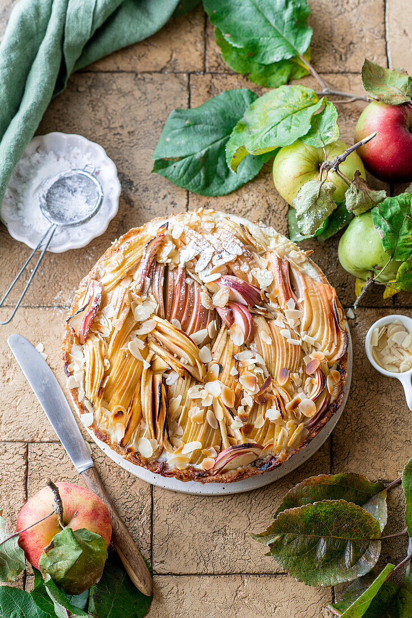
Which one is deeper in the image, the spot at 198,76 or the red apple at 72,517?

the spot at 198,76

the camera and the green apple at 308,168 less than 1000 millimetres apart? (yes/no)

yes

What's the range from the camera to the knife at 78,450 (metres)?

0.602 metres

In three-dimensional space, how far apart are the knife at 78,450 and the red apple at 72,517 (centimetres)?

6.2 centimetres

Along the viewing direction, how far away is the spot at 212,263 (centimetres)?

56.4 centimetres

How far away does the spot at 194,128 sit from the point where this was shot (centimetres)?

65.2 centimetres

